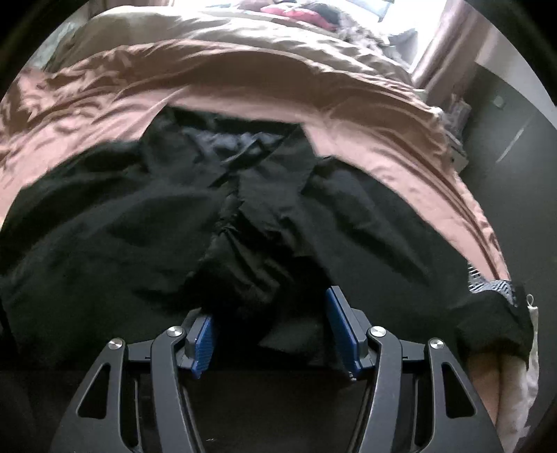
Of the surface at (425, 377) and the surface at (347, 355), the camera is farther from the surface at (347, 355).
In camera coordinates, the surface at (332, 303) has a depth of 4.0 inches.
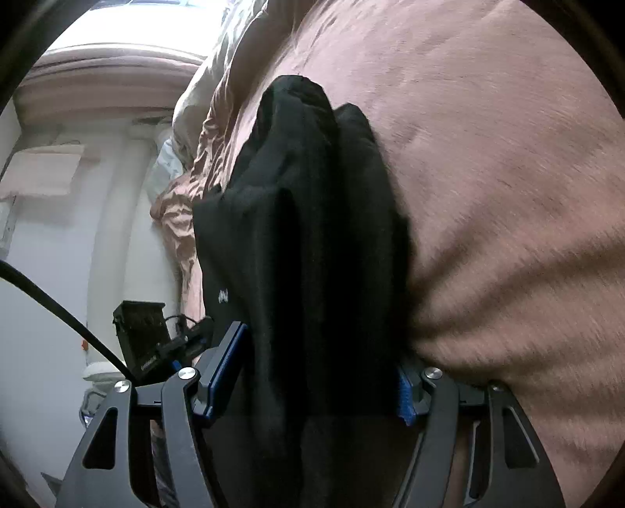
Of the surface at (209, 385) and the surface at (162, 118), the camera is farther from the surface at (162, 118).
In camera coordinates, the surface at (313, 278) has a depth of 3.7 inches.
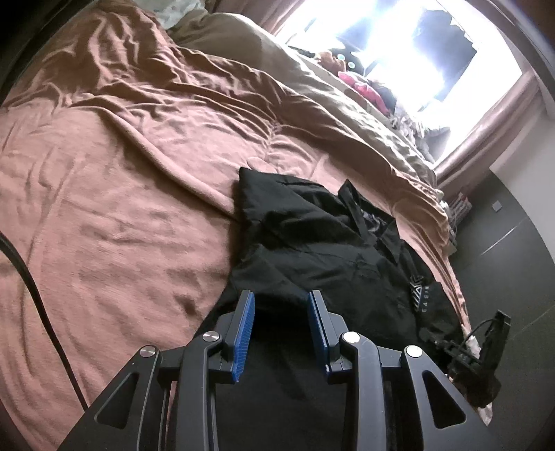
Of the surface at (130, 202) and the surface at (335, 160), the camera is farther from the surface at (335, 160).
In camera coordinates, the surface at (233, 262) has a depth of 7.9 inches.
